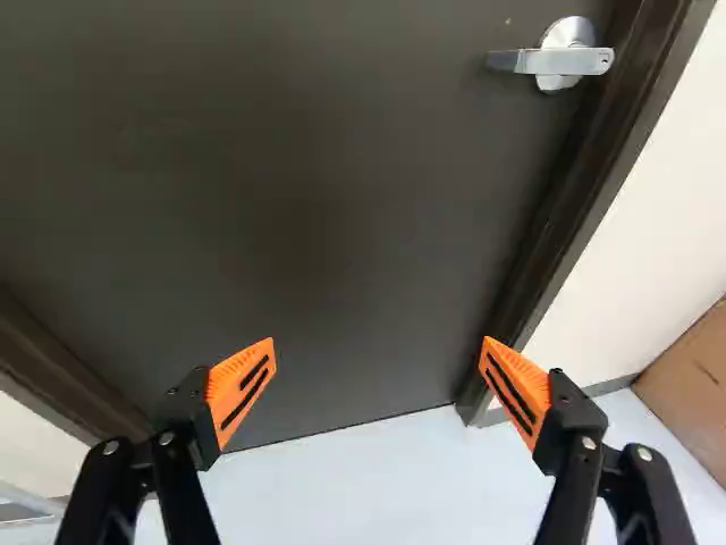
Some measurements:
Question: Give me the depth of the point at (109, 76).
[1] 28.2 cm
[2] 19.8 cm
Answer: [1] 28.2 cm

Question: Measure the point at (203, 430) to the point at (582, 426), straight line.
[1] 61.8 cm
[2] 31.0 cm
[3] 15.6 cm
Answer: [3] 15.6 cm

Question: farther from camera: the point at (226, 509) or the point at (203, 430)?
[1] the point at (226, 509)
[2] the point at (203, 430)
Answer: [1] the point at (226, 509)

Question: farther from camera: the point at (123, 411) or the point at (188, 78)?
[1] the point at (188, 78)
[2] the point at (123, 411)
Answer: [2] the point at (123, 411)

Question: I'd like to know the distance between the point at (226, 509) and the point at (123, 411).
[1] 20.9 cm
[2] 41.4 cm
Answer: [2] 41.4 cm

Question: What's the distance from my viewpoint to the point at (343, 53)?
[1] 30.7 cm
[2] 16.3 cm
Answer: [1] 30.7 cm

